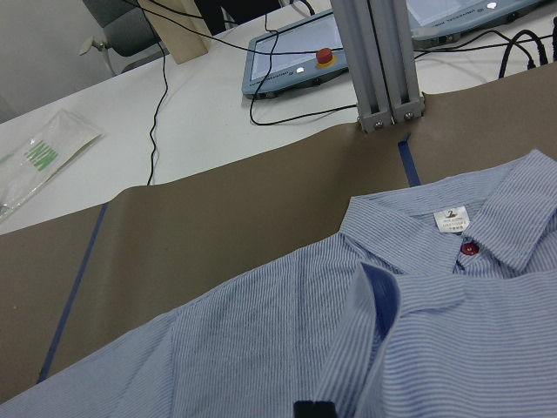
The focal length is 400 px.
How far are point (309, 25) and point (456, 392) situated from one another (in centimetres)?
77.2

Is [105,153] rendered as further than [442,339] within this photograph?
Yes

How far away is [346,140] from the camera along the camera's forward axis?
1.502 feet

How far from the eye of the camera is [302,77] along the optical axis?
2.387 ft

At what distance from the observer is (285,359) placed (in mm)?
320

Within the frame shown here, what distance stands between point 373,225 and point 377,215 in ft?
0.04

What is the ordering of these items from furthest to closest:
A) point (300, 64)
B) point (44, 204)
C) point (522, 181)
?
point (44, 204) > point (300, 64) > point (522, 181)

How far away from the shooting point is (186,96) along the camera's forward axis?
0.92m

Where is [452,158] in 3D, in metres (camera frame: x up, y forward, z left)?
(0.047, 0.388, -0.166)

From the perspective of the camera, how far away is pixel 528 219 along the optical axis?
0.31 m

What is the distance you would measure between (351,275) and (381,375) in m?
0.14

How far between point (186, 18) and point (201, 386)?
0.89 meters

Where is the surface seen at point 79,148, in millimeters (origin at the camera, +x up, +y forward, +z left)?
(139, 942, 468)

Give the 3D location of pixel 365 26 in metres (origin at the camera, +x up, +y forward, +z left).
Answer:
(0.162, 0.359, -0.076)

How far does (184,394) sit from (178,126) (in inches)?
24.38

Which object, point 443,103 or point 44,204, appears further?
point 44,204

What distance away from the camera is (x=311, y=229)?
0.40 m

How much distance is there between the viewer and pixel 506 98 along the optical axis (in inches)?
16.18

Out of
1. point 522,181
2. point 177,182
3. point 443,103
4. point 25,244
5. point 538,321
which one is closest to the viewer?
point 538,321

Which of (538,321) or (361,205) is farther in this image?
(361,205)

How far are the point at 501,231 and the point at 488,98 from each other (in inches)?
6.77

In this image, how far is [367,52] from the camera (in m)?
0.38

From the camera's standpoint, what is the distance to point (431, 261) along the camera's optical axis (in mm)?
328
